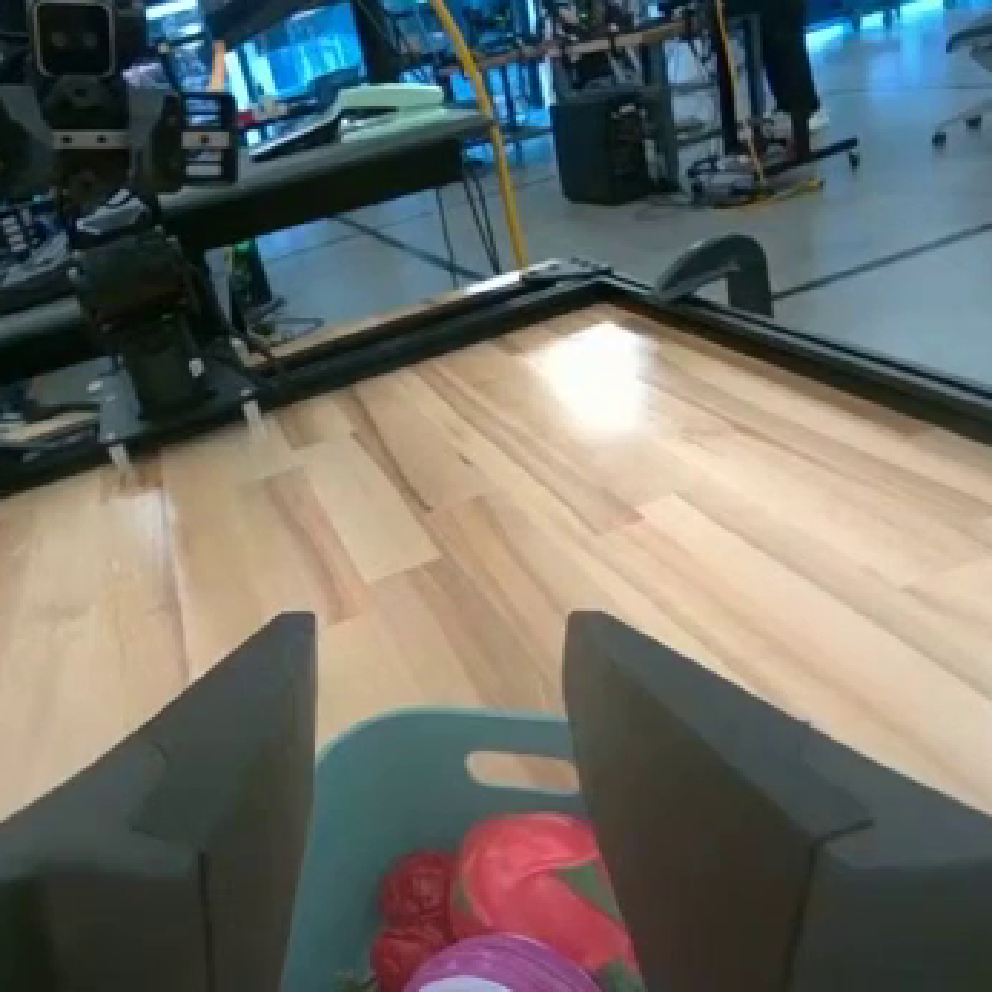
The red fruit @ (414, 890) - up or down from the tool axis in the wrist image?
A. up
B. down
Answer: B. down
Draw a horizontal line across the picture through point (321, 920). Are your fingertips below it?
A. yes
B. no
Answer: B. no
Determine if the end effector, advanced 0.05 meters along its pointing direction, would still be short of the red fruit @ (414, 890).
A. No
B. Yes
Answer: B. Yes
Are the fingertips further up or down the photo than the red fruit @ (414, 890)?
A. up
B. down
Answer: A. up
